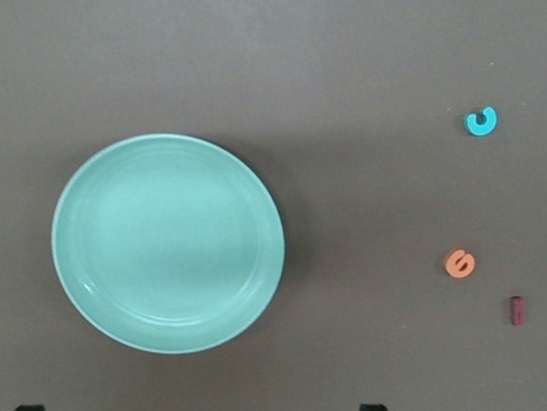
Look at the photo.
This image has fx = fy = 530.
How wide is the green plate at pixel <168, 238> from the gripper's point of view?
19.5 centimeters
depth from camera for the green plate at pixel <168, 238>
47.0 centimeters
